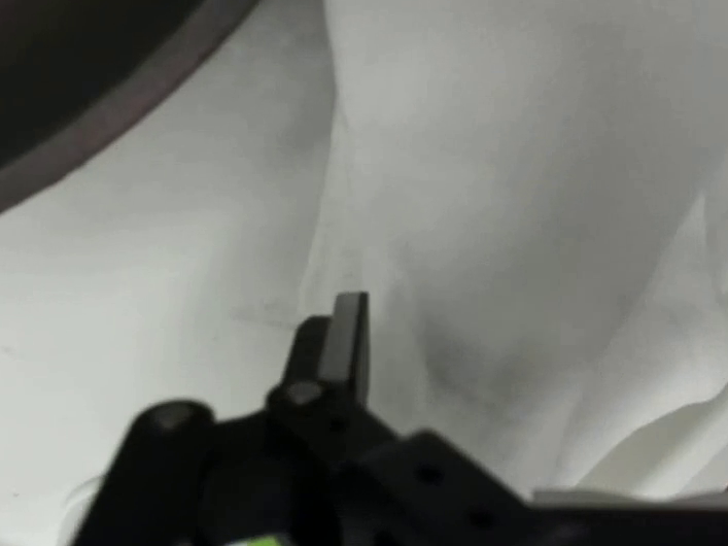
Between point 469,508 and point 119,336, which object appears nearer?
point 469,508

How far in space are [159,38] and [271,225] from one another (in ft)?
0.27

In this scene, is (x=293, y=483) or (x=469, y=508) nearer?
(x=469, y=508)

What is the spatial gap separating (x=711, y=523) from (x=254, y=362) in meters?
0.16

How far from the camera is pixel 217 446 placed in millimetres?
110

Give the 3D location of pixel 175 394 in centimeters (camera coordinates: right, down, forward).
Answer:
(-5.6, 3.6, 23.2)

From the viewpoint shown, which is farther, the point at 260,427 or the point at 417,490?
the point at 260,427

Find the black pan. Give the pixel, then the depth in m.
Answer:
(62, 125), 0.132 m

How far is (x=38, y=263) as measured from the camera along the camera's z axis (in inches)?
8.27

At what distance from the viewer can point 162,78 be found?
12.9 cm

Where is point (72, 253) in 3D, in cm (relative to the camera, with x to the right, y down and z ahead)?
(-7.8, -0.5, 20.9)

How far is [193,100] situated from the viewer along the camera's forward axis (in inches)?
7.52

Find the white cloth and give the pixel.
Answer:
(525, 73)

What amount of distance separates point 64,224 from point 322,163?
0.231ft

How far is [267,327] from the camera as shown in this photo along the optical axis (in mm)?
223

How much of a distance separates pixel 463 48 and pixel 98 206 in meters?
0.10

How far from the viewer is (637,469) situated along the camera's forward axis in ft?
0.79

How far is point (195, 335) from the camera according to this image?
0.731 feet

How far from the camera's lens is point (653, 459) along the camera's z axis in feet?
0.79
